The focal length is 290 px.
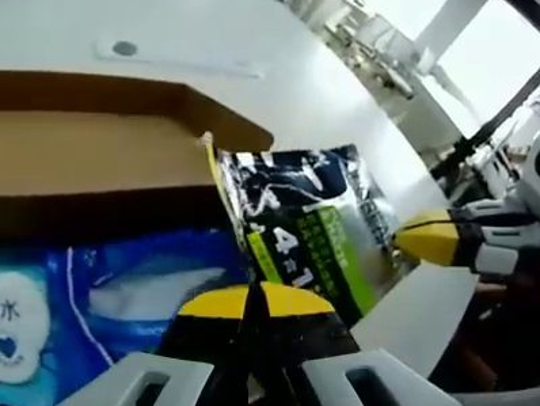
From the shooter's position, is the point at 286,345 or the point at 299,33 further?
the point at 299,33

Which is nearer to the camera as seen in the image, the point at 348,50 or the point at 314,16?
the point at 314,16

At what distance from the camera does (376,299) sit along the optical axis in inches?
6.83

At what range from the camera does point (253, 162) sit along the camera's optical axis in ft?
0.542

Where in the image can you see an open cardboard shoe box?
(18, 139)

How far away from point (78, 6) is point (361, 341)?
0.660 m

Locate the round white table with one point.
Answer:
[18,10]

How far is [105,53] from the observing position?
0.312 metres

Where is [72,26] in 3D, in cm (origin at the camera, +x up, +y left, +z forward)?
(25.8, 30.6, 30.1)

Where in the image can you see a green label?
[310, 220]

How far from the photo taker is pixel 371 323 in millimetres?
311

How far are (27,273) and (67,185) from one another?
71 mm

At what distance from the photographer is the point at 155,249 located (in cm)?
16.7

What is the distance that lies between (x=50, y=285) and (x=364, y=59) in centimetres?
422.4

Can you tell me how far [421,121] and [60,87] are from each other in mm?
2355

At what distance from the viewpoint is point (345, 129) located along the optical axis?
21.36 inches

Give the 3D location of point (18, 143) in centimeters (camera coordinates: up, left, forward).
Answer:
(3.5, 18.4, 14.7)

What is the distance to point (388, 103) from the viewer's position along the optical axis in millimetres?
3121

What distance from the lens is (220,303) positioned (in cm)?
9.3

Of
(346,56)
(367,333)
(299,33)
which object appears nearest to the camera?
(367,333)
